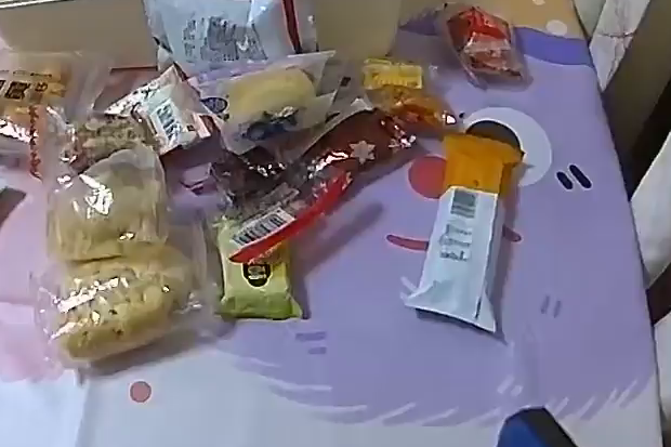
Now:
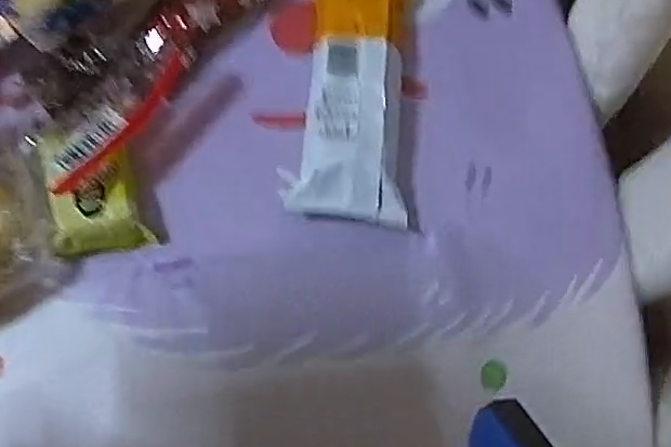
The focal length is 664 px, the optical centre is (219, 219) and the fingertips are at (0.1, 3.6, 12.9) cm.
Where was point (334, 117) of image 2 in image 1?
[453, 244]
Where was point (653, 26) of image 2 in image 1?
out of view
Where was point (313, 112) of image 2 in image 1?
[436, 239]
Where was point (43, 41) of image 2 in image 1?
[237, 145]
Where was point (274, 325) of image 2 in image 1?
[383, 393]
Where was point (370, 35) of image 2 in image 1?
[486, 189]
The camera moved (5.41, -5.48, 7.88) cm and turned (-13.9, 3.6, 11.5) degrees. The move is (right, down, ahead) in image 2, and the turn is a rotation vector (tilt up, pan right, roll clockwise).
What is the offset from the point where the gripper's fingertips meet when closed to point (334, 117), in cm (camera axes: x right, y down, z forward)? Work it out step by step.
Same point in image 1: (453, 244)
Lens distortion: small
With the camera's turn undone = (453, 244) rotated by (13.9, -3.6, -11.5) degrees = (397, 39)
Disparity in y = 39 - 117 = -78 px
Pixels from centre = 39 - 219 = -180 px
Depth = (focal length * move down - pixels from centre * move ahead) / disparity = (664 * (-5.48) - (-180) * 7.88) / (-78) = (-3638.72 - (-1418.4)) / (-78) = -2220.32 / (-78) = 28.5 cm
Right of the camera = (x - centre x) * depth / focal length = (334 - 219) * 28.5 / 664 = 4.9 cm
Down from the camera = (y - centre y) * depth / focal length = (117 - 219) * 28.5 / 664 = -4.4 cm
From the fingertips = (right, down, depth) - fingertips = (4.9, -4.4, 28.5) - (0.1, 3.6, 12.9) = (4.8, -8.0, 15.6) cm
Is that point where the fingertips would close? no
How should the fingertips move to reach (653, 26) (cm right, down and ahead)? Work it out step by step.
Same point in image 1: out of view, so can't triangulate
Estimated depth ~ 22.8 cm
Right of the camera ~ 18.3 cm
Down from the camera ~ -8.1 cm
From the fingertips = (right, down, depth) - fingertips = (18.3, -8.1, 22.8) - (0.1, 3.6, 12.9) = (18.2, -11.7, 9.9) cm
Is that point where the fingertips would close? no
